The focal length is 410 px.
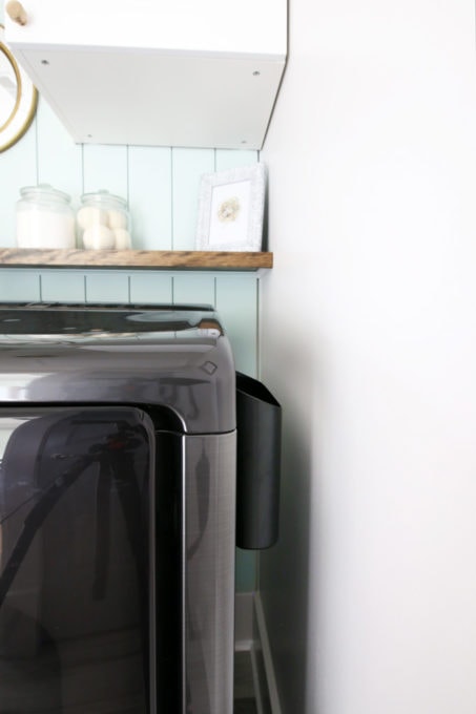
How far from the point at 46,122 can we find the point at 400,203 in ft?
3.80

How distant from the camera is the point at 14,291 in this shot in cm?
117

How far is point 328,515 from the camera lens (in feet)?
1.80

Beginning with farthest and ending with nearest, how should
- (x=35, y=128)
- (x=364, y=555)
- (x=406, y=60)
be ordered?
(x=35, y=128), (x=364, y=555), (x=406, y=60)

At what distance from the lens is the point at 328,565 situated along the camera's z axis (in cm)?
55

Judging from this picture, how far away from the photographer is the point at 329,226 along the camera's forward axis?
1.71 feet

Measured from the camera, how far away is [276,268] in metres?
0.94

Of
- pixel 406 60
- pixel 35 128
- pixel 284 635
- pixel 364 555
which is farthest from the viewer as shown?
pixel 35 128

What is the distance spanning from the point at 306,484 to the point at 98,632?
36 centimetres

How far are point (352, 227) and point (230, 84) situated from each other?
2.03ft

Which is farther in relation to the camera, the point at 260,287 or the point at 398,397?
the point at 260,287

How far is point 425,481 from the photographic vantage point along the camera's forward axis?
31 centimetres

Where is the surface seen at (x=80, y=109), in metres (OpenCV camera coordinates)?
(-0.37, -0.58, 0.96)

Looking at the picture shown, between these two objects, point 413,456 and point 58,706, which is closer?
point 413,456

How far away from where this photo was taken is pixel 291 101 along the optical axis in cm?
74

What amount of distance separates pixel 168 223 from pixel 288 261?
0.52 metres

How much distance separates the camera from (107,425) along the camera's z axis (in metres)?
0.43

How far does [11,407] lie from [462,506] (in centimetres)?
42

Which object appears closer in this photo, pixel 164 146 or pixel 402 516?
pixel 402 516

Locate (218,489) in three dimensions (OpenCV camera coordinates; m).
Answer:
(-0.02, 0.15, 0.46)

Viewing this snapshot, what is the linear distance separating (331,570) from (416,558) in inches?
9.5

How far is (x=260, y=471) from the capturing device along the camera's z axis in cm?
57

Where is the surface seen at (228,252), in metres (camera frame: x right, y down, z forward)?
(-0.02, -0.25, 0.96)
